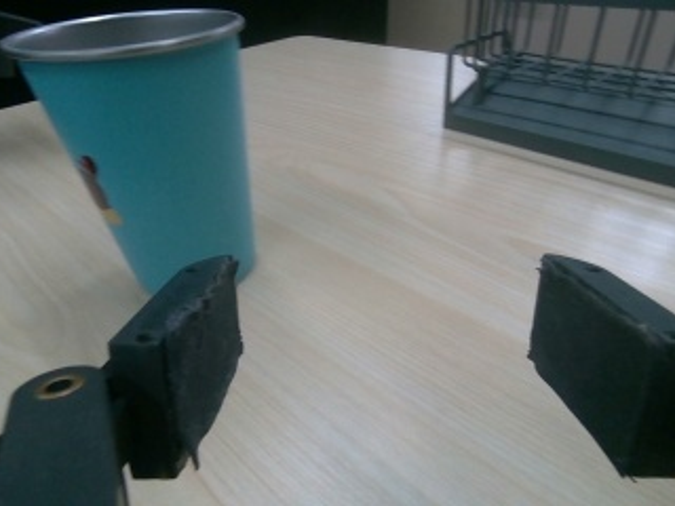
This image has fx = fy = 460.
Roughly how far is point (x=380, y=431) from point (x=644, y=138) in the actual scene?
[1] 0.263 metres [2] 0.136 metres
[1] 0.263 metres
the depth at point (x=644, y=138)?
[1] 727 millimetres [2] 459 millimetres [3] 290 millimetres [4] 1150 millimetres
[3] 290 millimetres
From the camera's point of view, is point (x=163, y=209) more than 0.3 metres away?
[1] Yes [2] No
[2] No
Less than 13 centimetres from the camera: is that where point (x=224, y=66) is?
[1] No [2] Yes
[1] No
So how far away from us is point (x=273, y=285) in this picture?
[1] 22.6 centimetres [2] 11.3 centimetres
[1] 22.6 centimetres
